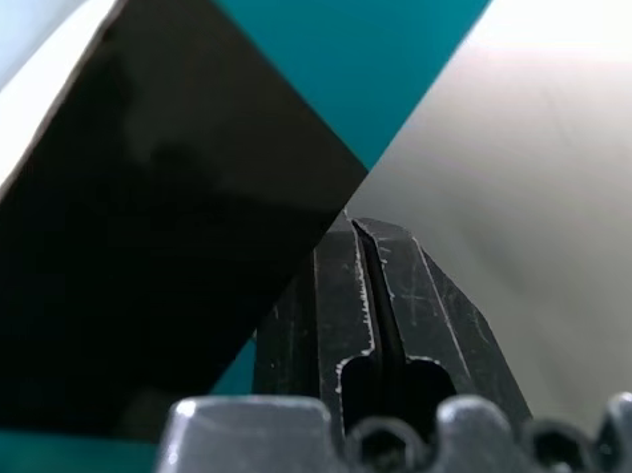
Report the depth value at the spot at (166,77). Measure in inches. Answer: The spot at (166,77) sits about 2.3 inches away.
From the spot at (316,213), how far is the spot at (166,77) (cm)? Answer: The distance is about 2.4 centimeters.
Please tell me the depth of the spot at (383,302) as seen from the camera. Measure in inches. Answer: Its depth is about 2.7 inches.
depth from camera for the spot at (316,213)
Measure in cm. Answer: It's roughly 6.5 centimeters from the lens.
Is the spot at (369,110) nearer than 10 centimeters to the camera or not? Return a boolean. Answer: true
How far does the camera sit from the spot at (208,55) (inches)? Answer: The depth is 2.3 inches.
